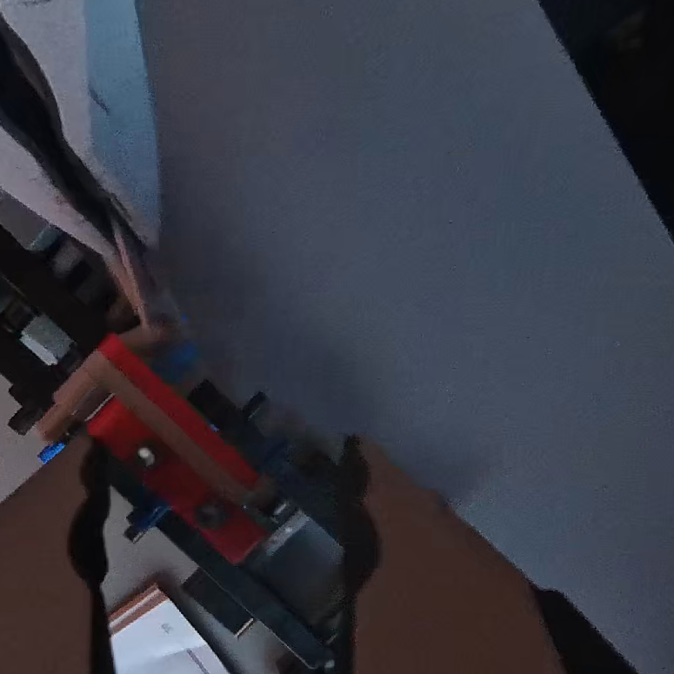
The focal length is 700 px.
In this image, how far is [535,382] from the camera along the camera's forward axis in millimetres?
233

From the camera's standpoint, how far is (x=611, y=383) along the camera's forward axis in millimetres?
237

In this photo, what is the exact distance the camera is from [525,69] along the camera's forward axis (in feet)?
0.797

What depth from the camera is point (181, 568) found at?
0.207 metres
